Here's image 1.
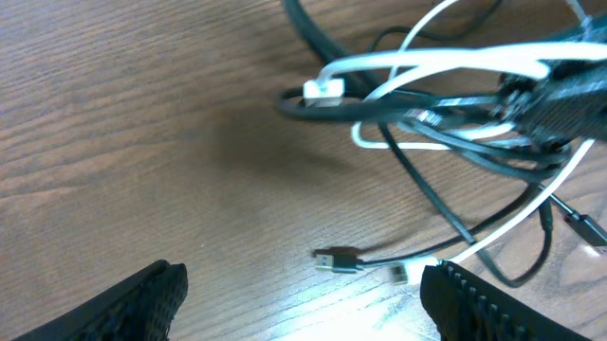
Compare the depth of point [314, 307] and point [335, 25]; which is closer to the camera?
point [314, 307]
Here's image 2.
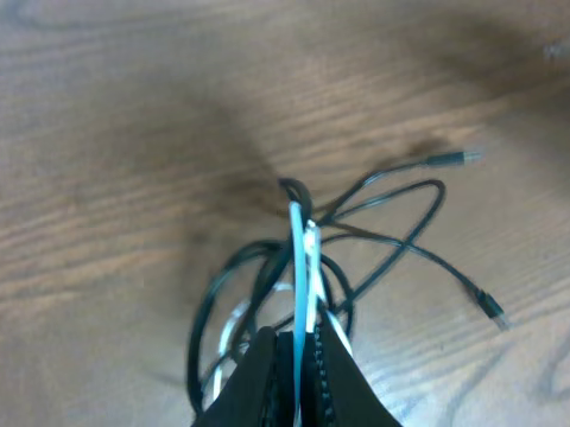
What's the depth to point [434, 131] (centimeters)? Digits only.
34.6
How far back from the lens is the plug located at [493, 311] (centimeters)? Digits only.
31.6
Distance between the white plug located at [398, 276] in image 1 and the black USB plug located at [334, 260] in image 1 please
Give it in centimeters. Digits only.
5.1
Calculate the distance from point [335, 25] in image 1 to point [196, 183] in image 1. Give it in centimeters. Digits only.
17.9
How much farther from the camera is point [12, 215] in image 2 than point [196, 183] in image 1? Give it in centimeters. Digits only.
6.2
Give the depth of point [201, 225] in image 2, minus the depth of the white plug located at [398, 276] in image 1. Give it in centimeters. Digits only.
8.0
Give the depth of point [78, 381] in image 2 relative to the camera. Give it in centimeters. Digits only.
28.6
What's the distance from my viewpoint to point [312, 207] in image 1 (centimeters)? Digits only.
24.2
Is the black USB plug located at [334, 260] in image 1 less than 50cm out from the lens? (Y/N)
Y
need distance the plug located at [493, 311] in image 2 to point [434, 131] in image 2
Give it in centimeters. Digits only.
16.5
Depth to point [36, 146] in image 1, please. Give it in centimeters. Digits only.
24.6
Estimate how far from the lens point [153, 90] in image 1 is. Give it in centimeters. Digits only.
25.5
